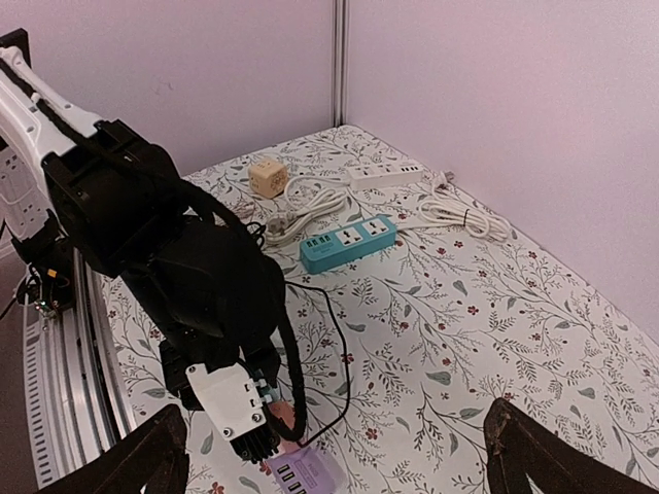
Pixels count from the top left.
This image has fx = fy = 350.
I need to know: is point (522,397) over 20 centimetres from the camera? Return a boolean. True
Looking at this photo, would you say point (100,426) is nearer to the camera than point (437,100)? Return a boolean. True
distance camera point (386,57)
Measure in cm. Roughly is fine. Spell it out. Seventy-two centimetres
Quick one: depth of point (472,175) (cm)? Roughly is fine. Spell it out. Sixty-seven centimetres
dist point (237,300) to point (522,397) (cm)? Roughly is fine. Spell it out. Thirty-nine centimetres
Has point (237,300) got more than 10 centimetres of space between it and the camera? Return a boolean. True
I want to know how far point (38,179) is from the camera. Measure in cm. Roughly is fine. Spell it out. Seventeen centimetres
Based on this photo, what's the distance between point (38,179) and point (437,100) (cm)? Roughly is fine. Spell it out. Sixty-nine centimetres
